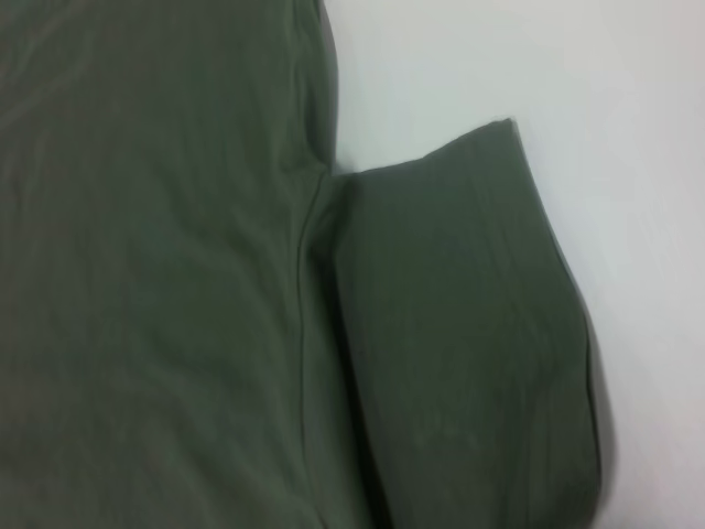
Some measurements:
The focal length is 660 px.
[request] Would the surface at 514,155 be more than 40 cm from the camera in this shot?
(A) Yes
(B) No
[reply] B
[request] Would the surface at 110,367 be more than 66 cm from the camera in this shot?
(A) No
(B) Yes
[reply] A
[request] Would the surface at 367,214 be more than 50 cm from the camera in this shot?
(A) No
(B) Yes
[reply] A
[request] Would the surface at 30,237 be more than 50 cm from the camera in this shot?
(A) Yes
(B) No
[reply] B
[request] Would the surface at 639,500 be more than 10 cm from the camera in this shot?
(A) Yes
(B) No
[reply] A
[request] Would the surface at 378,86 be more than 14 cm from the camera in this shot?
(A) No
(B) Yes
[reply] B
